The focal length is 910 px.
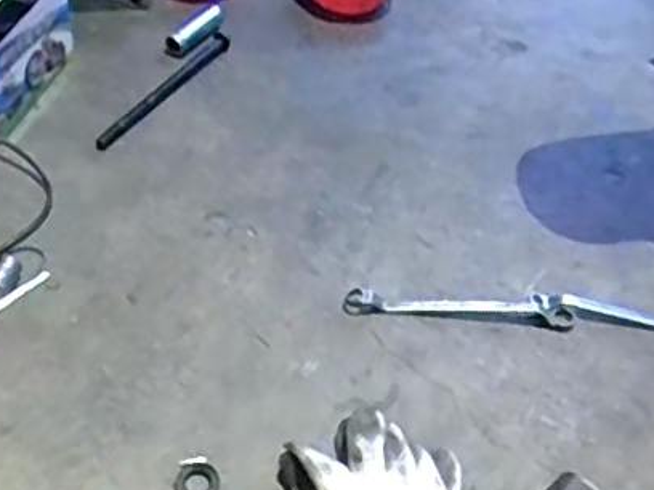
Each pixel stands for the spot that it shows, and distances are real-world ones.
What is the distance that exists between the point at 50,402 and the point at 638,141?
671mm

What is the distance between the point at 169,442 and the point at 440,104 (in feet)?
1.676

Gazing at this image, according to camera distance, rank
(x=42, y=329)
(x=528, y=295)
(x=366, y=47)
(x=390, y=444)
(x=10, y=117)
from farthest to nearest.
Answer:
1. (x=366, y=47)
2. (x=10, y=117)
3. (x=528, y=295)
4. (x=42, y=329)
5. (x=390, y=444)

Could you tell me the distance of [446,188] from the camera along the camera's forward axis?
0.887 meters

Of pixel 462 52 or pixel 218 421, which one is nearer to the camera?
pixel 218 421

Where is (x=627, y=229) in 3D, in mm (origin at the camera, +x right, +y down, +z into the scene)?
(292, -15, 894)

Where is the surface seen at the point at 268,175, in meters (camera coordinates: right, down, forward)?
(-0.057, -0.068, 0.885)

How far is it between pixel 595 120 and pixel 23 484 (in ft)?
2.334

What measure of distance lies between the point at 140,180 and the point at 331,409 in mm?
309

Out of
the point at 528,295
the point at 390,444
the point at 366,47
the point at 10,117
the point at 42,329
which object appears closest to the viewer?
the point at 390,444

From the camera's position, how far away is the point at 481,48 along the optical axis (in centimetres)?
108.1

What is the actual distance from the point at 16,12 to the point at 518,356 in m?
0.560

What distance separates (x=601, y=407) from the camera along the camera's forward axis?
0.741 m

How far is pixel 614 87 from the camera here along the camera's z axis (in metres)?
1.082

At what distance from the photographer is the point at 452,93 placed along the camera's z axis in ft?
3.364

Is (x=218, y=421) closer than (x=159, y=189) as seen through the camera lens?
Yes

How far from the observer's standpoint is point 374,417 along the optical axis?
672 millimetres

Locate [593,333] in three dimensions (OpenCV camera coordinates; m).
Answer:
(0.231, 0.077, 0.793)

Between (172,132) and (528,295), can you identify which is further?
(172,132)

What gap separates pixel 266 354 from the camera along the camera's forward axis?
738 mm

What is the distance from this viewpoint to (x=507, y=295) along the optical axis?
0.808 metres

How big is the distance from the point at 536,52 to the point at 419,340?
49.8 centimetres

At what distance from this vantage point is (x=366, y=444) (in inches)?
25.29
